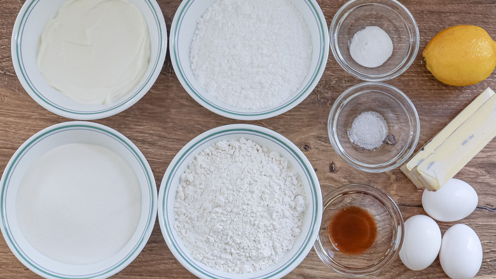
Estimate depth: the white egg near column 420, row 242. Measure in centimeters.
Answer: I'd estimate 60.5 cm.
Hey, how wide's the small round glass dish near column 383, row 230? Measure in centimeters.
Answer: That'd be about 9.2 cm.
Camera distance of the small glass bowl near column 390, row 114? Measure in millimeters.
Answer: Roughly 639 mm from the viewpoint.
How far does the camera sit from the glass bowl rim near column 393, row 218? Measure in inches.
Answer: 24.7 in, roughly.
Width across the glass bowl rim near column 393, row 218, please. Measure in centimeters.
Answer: My estimate is 9.1 cm.
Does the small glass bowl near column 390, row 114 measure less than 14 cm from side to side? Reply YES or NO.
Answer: YES
